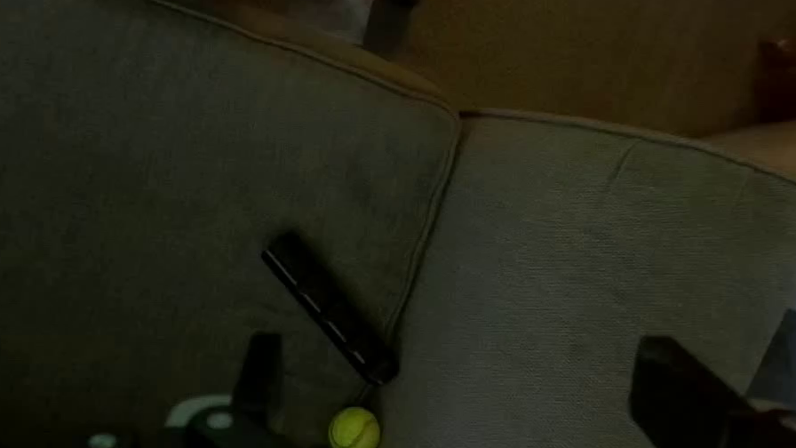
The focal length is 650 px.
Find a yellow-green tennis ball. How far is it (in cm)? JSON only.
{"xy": [353, 430], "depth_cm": 78.3}
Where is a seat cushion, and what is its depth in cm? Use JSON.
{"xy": [617, 237], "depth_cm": 60.0}
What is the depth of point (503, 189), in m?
0.706
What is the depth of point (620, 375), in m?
0.585
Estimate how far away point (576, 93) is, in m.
1.242
